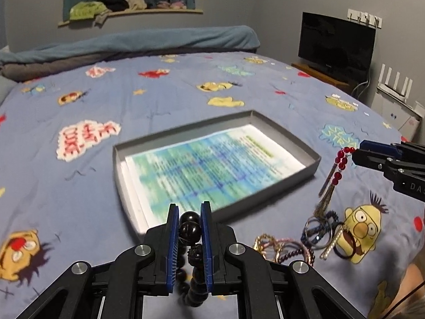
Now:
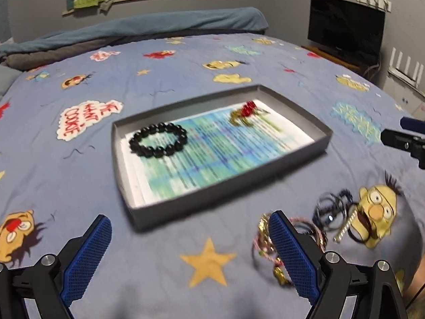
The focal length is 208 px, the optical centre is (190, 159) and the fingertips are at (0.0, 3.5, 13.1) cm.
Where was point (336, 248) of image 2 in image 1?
[321, 264]
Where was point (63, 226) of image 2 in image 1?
[69, 248]
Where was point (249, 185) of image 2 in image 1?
[243, 210]
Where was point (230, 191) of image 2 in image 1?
[226, 215]
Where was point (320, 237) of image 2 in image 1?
[307, 255]
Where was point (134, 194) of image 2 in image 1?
[137, 218]
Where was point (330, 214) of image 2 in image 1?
[318, 234]
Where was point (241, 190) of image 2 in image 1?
[237, 214]
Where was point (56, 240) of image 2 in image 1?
[64, 261]
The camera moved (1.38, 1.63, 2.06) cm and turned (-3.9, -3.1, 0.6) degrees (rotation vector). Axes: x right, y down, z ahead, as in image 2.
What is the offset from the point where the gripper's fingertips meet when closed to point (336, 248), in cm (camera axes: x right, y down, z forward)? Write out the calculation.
In image 1: (321, 264)
Lens distortion: too large to triangulate
Depth ≈ 17.3 cm
Right of the camera ≈ 16.3 cm
Down from the camera ≈ 9.9 cm
Offset = (right, down, depth) - fingertips = (16.3, 9.9, 17.3) - (0.0, 3.5, 13.1) = (16.3, 6.4, 4.2) cm
Between the fingers? no
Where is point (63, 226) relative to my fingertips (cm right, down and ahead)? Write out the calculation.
In image 1: (69, 248)
Lens distortion: noticeable, but triangulation still works here
With the camera's turn undone = (69, 248) rotated by (3.9, 3.1, -0.6) degrees = (87, 231)
Shift in x = 87 - 63 = 24 px
Pixels from centre = 87 - 190 = -103 px
Depth = (focal length · move right - pixels from centre · move ahead) / shift = (208 · 1.38 - (-103) · 2.06) / 24 = (287.04 - (-212.18)) / 24 = 499.22 / 24 = 20.8 cm
Right of the camera ≈ -15.4 cm
Down from the camera ≈ 8.2 cm
Offset = (right, down, depth) - fingertips = (-15.4, 8.2, 20.8) - (0.0, 3.5, 13.1) = (-15.4, 4.7, 7.7) cm
Between the fingers? no
